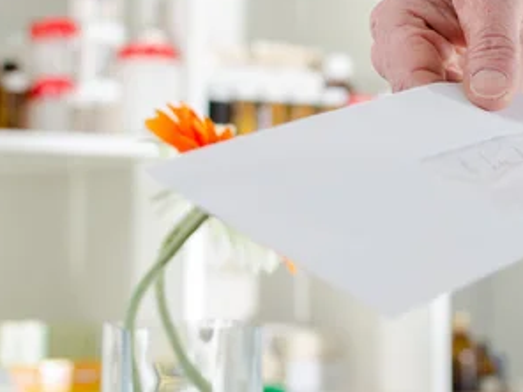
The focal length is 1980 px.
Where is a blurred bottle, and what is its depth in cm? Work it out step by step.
Position in the image: (11, 98)
Endpoints: (11, 128), (13, 62)
Size in the image = sqrt((13 - 11)^2 + (128 - 62)^2) = 66 px
True size ≈ 6.7 cm
Distance from the camera = focal length * true size / size in the image = 1980 * 6.7 / 66 = 201.0 cm
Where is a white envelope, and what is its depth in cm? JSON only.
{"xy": [421, 191], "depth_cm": 81.4}
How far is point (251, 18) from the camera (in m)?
2.508
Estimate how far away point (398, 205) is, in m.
0.800
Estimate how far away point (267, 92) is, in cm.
215.8
